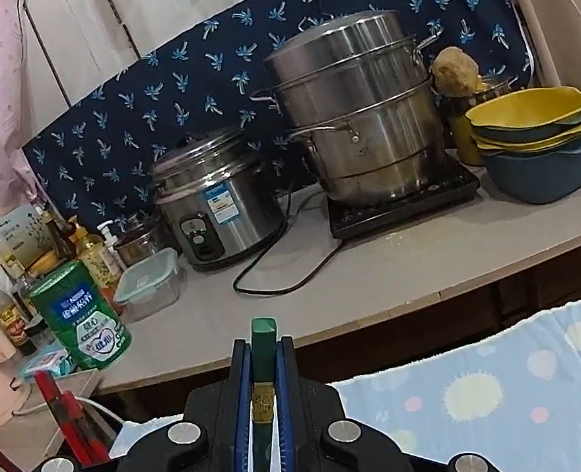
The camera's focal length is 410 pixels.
Q: Kindly provide the distance between the blue spotted cloth at column 559, row 436 and the green utensil handle at column 263, row 337.
[a] 149.2 centimeters
[b] 70.0 centimeters
[c] 32.8 centimeters
[d] 318.2 centimeters
A: c
Q: How far is the blue spotted cloth at column 559, row 436 from me, looking through this camera?
[a] 85.2 centimeters
[b] 58.1 centimeters
[c] 39.6 centimeters
[d] 27.0 centimeters
A: d
Q: Camera distance of the green utensil handle at column 263, row 337?
[a] 10.9 centimeters
[b] 19.2 centimeters
[c] 6.2 centimeters
A: a
Q: What distance separates the spot at column 71, row 119 from the spot at column 249, row 139?
[a] 107.2 centimeters
[b] 219.7 centimeters
[c] 25.6 centimeters
[d] 52.4 centimeters
A: d
Q: Taking depth into account, what's the distance between the spot at column 230, row 59 and the spot at column 300, row 471?
[a] 62.4 centimeters
[b] 100.7 centimeters
A: b
Q: Could you check if the spot at column 428, row 26 is closer to the camera than 200 centimeters?
[a] Yes
[b] No
A: a
